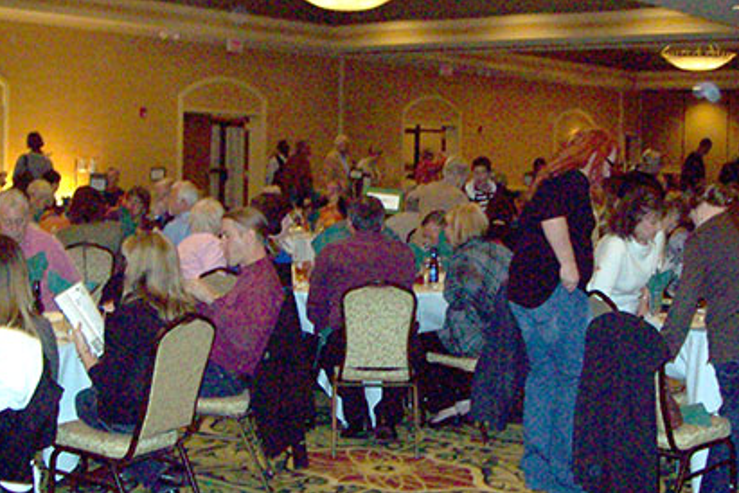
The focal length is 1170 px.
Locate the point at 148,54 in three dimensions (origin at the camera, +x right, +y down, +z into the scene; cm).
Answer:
(-290, -252, 1545)

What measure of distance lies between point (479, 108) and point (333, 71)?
390 cm

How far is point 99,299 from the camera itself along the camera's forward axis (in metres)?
6.48

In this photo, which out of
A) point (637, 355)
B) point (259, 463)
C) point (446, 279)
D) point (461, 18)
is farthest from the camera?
point (461, 18)

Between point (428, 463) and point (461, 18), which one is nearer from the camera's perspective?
point (428, 463)

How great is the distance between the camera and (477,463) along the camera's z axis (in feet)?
19.1

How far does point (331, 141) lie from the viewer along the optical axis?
18.0 m

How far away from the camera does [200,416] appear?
16.8ft

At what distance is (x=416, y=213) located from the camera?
10.7 meters

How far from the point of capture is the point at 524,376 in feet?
17.8

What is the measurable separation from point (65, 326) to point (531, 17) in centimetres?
994

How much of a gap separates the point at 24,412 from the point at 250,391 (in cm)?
147

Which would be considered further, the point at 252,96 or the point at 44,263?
the point at 252,96

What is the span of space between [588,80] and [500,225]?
15317mm

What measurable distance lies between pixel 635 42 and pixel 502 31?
165 centimetres

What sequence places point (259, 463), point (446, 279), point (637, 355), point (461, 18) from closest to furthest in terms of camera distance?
point (637, 355) → point (259, 463) → point (446, 279) → point (461, 18)

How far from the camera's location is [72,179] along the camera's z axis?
14745 mm

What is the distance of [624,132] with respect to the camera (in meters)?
24.5

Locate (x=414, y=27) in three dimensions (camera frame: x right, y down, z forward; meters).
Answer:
(0.59, -2.89, 15.37)

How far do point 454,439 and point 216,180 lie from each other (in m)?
11.3

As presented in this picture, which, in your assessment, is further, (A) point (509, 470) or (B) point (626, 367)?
(A) point (509, 470)

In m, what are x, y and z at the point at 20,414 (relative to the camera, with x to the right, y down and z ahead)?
(-1.18, 0.57, 4.03)

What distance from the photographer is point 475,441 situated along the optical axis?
6.25 metres
